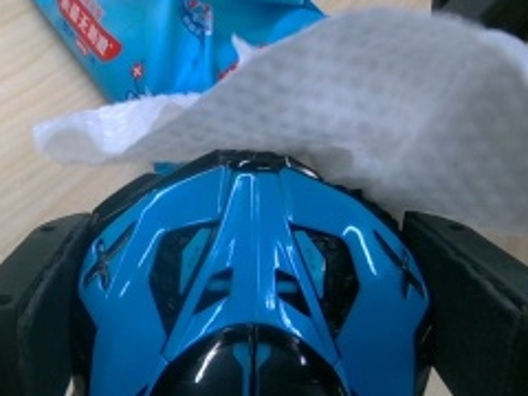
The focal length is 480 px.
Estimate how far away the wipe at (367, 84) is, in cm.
8.1
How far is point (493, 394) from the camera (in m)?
0.068
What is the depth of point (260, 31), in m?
0.229
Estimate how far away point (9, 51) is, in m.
0.262
